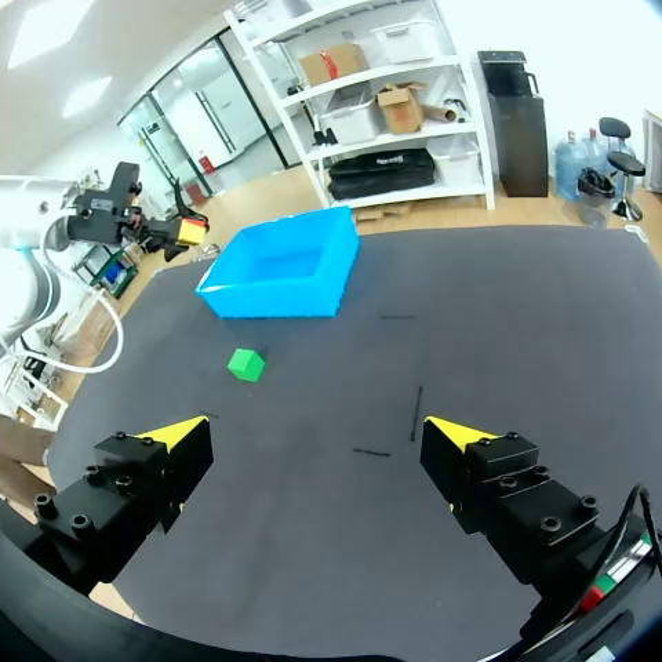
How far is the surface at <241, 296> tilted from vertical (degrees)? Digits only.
3
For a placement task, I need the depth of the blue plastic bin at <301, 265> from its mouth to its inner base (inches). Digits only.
3
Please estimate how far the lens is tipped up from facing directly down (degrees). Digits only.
44
